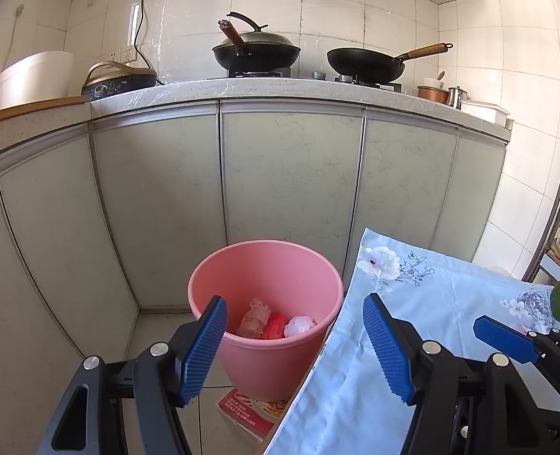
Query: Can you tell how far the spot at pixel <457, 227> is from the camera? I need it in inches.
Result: 35.5 inches
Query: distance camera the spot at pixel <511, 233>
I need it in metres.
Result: 0.782 metres
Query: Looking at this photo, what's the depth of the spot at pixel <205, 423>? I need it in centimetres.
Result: 52.7 centimetres
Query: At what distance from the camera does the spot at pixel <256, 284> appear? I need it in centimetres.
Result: 47.2 centimetres
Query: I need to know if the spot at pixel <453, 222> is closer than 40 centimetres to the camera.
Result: no
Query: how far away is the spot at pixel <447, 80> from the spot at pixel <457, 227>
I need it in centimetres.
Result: 85.9 centimetres
